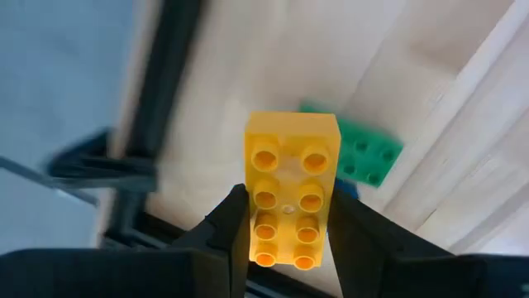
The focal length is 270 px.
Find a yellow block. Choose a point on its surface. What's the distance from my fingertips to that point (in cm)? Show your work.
Where the fingertips would meet: pixel (291, 198), depth ≈ 11.0 cm
Yellow block: pixel (291, 189), depth ≈ 9.5 cm
Ahead = object depth - fingertip depth = 9.5 - 11.0 = -1.5 cm
Right of the fingertips ≈ -0.1 cm
Down from the fingertips ≈ -0.5 cm
Straight-line distance = √(ahead² + right² + down²) = √((-1.5)² + (-0.1)² + (-0.5)²) = 1.6 cm
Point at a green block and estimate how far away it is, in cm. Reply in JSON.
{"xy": [369, 153], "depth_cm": 15.5}
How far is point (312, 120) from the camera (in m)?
0.10
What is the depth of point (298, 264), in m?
0.11
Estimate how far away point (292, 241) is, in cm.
10.5
